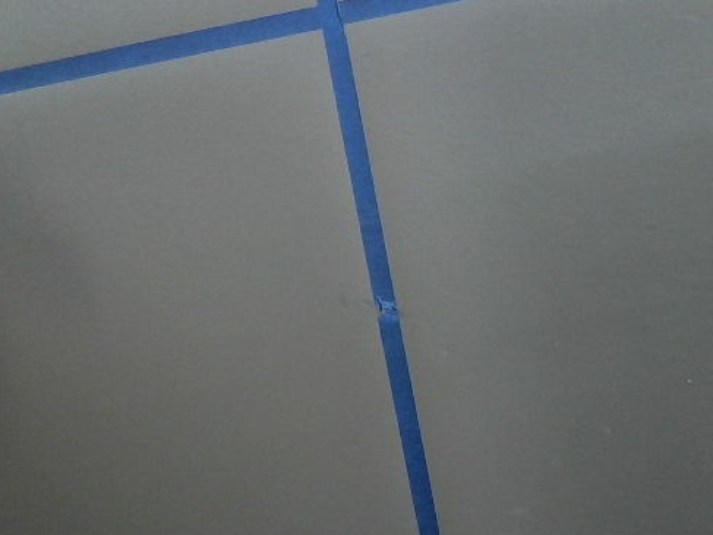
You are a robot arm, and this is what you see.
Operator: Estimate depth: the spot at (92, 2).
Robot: 298 mm
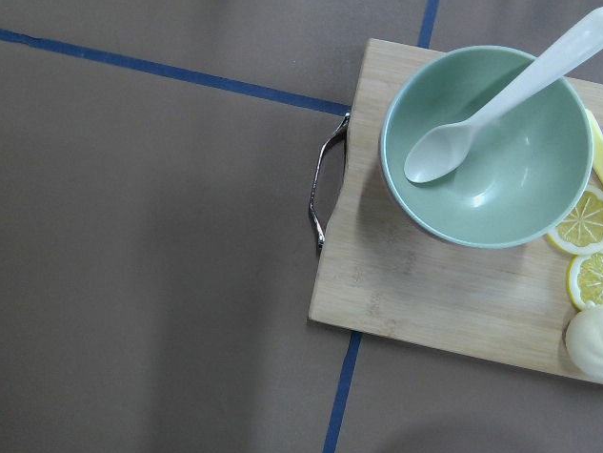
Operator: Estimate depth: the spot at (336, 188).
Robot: 373 mm
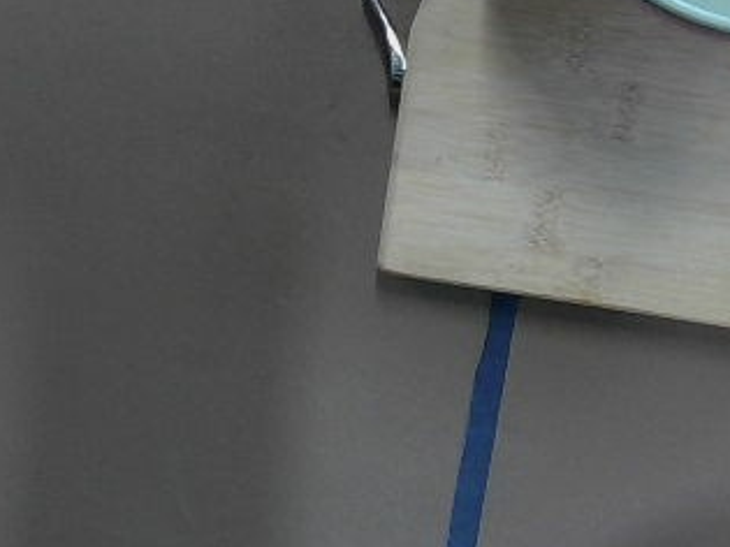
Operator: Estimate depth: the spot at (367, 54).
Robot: 348 mm
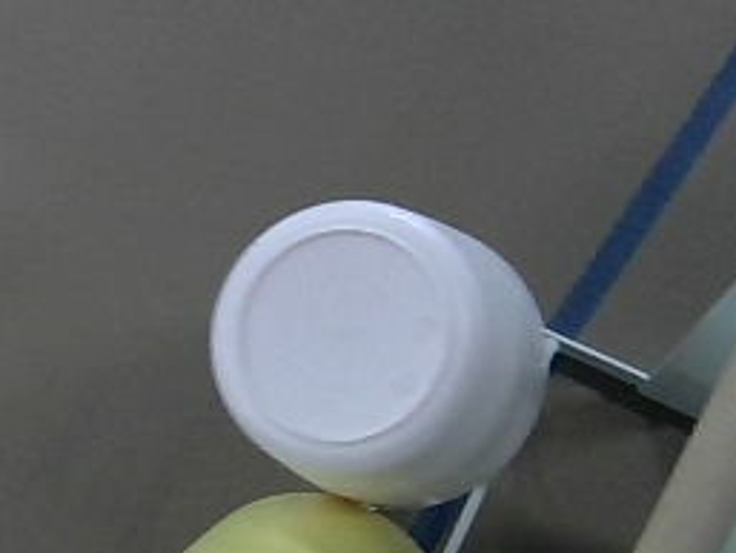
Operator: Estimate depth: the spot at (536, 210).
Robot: 444 mm
